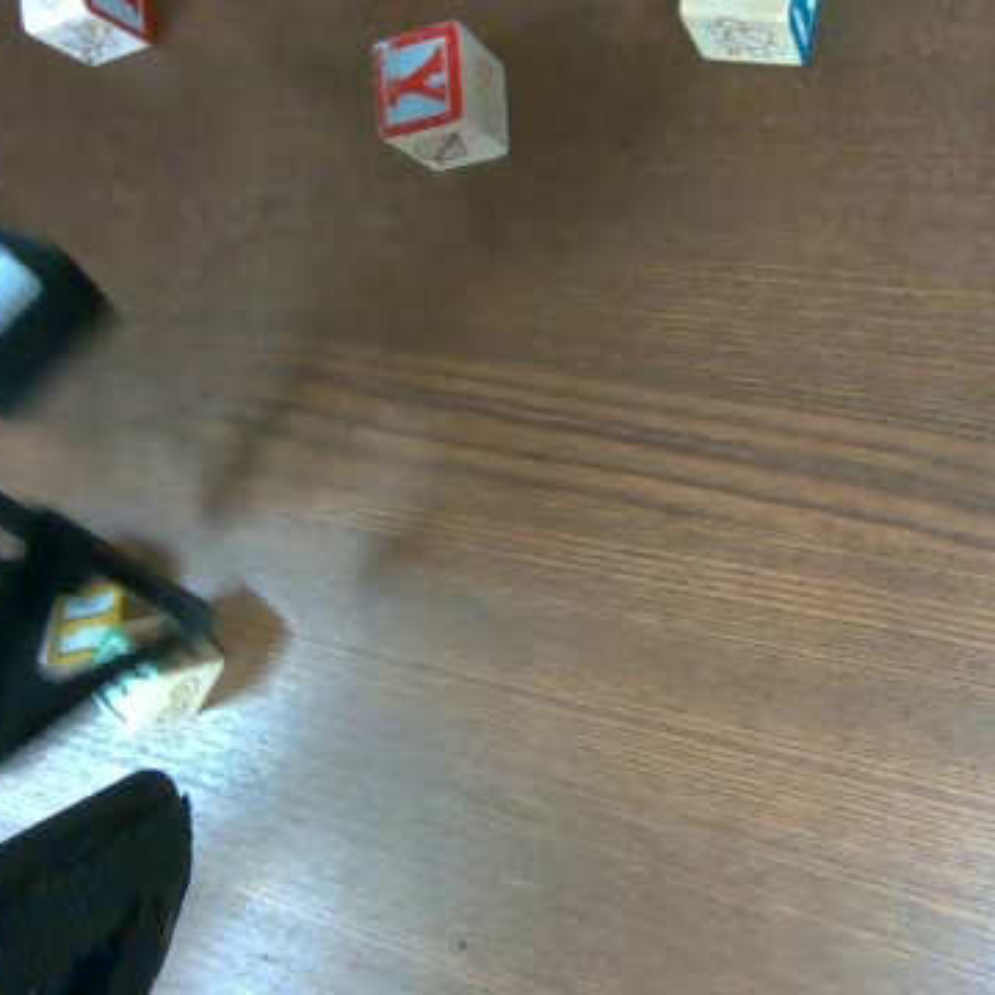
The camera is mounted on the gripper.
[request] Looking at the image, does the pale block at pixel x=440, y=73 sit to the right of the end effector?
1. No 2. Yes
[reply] 1.
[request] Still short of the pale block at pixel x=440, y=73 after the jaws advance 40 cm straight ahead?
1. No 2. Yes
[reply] 1.
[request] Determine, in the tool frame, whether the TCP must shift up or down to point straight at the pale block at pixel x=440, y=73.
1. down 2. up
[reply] 2.
